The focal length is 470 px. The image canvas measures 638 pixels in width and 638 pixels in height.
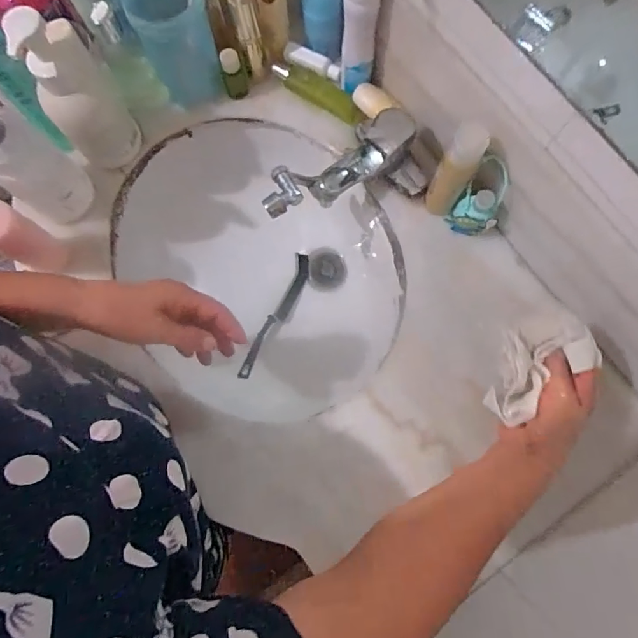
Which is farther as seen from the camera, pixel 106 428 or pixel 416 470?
pixel 416 470

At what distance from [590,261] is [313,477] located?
0.384m

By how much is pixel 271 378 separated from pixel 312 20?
471mm

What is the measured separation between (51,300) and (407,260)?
0.394 m

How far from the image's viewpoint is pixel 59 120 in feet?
1.772

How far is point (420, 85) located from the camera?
1.850ft

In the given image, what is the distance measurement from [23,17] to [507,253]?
559mm

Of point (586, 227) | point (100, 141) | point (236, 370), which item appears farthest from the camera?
point (236, 370)

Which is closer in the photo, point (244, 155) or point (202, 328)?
point (202, 328)

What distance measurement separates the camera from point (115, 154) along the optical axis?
1.992 feet

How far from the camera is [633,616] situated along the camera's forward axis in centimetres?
35.8

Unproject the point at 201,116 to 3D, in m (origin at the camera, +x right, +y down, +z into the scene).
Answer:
(-0.161, -0.278, 0.651)

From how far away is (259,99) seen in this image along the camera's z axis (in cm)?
63.9

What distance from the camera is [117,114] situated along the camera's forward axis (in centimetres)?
55.9

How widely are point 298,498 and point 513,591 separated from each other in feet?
0.772

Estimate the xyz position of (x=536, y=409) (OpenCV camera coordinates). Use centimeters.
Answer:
(19.5, 8.1, 42.1)

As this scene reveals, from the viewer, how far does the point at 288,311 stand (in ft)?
2.416

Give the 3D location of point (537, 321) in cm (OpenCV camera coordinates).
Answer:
(22.1, 0.2, 47.4)

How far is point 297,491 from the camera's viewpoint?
1.785 feet

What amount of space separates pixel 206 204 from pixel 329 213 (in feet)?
0.636

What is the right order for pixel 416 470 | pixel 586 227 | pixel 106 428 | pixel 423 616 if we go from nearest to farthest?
pixel 106 428 < pixel 423 616 < pixel 586 227 < pixel 416 470

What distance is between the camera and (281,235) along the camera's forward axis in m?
0.772

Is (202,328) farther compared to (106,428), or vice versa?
(202,328)
